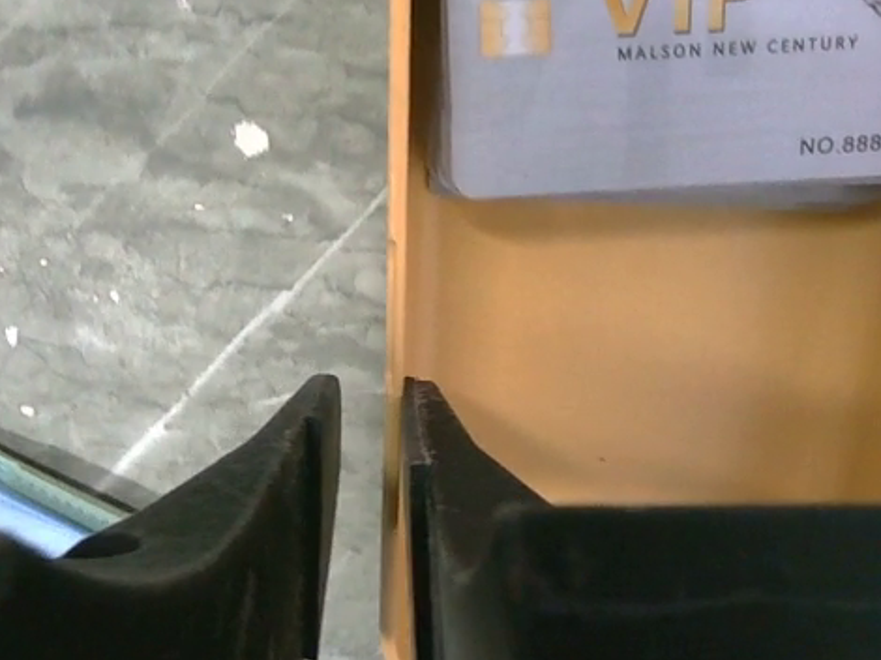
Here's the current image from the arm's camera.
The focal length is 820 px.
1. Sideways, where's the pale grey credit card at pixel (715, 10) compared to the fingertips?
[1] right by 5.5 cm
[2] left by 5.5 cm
[1] right by 5.5 cm
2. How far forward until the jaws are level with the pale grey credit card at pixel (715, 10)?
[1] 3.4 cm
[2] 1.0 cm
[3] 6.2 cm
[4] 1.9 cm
[1] 3.4 cm
